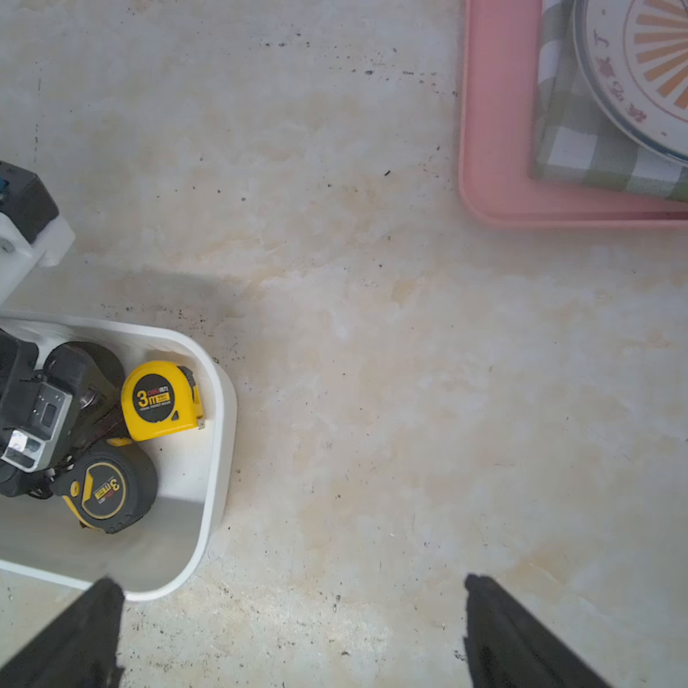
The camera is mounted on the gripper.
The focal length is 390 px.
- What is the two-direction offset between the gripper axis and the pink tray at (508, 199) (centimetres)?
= right: 15, up: 6
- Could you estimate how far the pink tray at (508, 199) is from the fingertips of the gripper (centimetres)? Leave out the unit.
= 28
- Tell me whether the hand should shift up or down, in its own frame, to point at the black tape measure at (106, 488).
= down
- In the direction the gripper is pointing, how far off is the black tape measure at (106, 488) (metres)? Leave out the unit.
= 0.15
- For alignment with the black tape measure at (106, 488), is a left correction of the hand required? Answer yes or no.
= yes
